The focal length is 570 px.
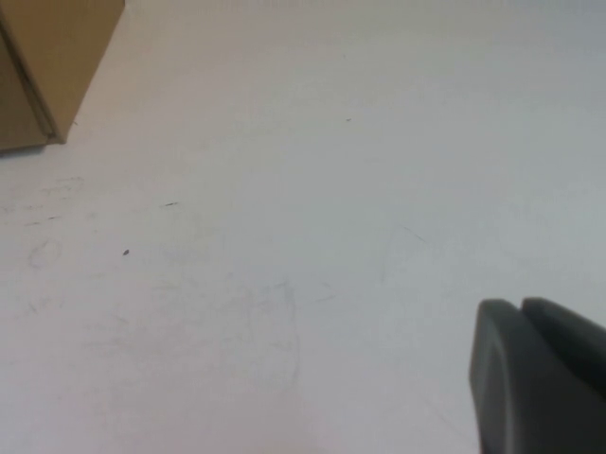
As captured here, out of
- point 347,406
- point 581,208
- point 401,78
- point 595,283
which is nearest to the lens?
point 347,406

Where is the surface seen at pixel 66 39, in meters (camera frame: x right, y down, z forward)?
(-0.193, -0.170, 0.489)

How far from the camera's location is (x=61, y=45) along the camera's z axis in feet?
1.55

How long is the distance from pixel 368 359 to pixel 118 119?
0.32 meters

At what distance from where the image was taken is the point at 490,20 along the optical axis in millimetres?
538

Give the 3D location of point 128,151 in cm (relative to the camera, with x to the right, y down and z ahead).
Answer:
(-12.6, -6.7, 43.7)

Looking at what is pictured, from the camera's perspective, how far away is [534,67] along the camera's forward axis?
0.46m

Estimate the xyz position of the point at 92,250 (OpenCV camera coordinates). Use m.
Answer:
(-0.125, 0.007, 0.355)

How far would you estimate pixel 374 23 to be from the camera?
1.847 feet

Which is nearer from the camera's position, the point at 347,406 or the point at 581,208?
the point at 347,406

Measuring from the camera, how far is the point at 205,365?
279mm

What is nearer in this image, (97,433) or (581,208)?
(97,433)

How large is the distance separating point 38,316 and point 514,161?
0.30 meters

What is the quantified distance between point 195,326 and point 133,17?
48.0 centimetres

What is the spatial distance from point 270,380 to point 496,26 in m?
0.42

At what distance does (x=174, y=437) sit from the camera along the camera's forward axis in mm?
252

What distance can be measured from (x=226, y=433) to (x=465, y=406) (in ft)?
0.34

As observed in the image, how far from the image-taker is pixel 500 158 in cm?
37.7

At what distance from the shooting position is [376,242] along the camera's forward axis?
1.084 feet

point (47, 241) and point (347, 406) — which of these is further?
point (47, 241)

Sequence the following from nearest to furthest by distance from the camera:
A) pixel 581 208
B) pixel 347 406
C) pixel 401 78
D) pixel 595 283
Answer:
pixel 347 406
pixel 595 283
pixel 581 208
pixel 401 78

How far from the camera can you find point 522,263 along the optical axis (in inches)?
12.03

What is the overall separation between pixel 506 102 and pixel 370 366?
257 millimetres
